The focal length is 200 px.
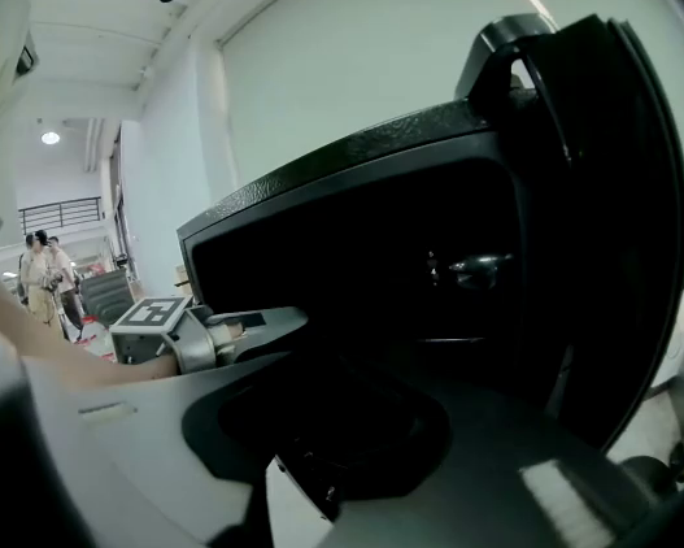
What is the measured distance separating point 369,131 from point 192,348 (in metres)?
0.18

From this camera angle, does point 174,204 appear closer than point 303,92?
No

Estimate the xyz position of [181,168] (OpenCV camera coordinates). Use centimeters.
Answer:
(-95.4, -62.1, 85.1)

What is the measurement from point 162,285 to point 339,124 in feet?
6.39

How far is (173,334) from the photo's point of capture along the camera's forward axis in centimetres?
11.5

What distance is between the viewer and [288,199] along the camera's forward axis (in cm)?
12.2

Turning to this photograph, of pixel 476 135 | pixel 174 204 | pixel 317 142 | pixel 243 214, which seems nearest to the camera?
pixel 476 135

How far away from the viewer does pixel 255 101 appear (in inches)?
29.34

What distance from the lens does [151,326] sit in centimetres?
11.1

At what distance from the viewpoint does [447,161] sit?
0.08m

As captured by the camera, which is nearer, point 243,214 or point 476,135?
point 476,135

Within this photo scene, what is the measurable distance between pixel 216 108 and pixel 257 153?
0.45m

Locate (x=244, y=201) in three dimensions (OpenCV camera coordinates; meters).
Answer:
(-0.078, -0.057, 0.140)

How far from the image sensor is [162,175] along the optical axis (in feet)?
3.18

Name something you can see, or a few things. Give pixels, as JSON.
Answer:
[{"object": "fridge", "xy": [431, 229]}]

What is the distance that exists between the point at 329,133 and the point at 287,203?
0.76 meters

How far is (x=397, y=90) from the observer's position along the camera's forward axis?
20.87 inches

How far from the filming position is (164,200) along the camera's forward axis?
1.03 m
